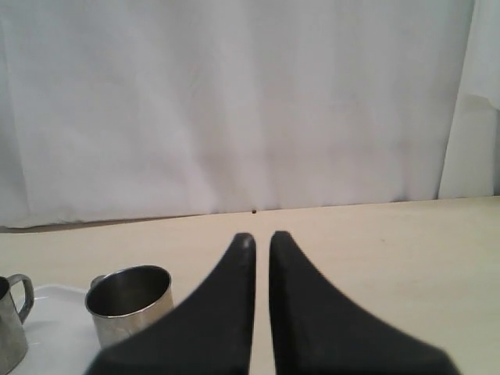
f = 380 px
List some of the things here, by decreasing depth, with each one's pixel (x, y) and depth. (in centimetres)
- white curtain: [472, 168]; 73.5 cm
- white curtain: [109, 109]; 66.1 cm
- white plate: [62, 337]; 43.9 cm
- stainless steel mug: [121, 304]; 42.4 cm

